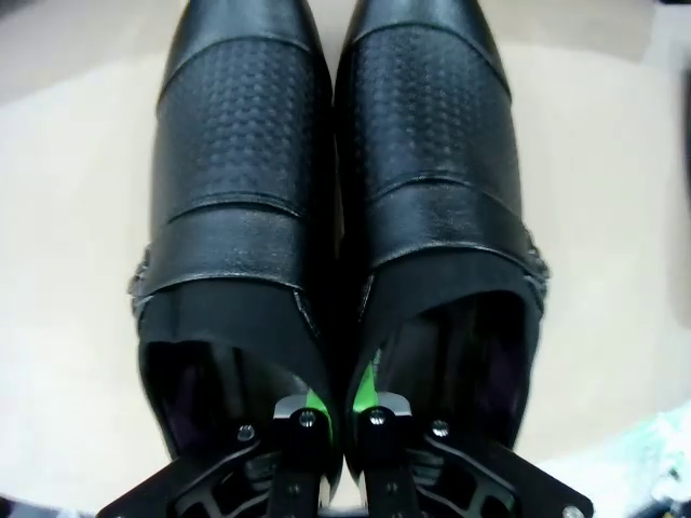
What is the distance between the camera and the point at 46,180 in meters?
0.198

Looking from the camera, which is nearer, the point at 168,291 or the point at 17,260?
the point at 168,291

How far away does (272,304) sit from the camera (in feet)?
0.341

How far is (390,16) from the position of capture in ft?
0.440

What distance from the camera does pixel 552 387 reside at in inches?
10.18

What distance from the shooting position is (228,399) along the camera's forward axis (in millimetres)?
129

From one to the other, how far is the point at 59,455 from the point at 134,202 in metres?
0.219

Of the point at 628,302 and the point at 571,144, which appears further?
the point at 628,302

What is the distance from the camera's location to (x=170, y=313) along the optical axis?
10.1 cm

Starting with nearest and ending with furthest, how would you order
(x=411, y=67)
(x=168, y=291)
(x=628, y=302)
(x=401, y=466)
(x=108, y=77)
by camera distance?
(x=401, y=466) < (x=168, y=291) < (x=411, y=67) < (x=108, y=77) < (x=628, y=302)

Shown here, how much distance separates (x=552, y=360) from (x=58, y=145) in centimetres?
37.2

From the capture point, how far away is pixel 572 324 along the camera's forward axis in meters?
0.252

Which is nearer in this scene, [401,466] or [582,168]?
[401,466]

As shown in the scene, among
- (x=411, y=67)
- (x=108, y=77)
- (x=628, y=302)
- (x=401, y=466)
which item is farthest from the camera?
(x=628, y=302)

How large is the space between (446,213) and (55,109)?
24.7 centimetres

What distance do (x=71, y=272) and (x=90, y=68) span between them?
13.2 cm

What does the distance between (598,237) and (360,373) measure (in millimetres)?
231

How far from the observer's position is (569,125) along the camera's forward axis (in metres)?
0.227

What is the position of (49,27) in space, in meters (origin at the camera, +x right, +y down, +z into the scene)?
(-0.206, -0.165, 0.178)

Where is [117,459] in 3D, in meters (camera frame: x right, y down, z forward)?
(-0.170, 0.145, 0.233)

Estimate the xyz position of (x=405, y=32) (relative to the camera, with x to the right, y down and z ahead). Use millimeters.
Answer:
(23, -89, 131)

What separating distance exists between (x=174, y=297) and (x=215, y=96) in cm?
7.3

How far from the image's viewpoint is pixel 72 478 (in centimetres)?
23.2
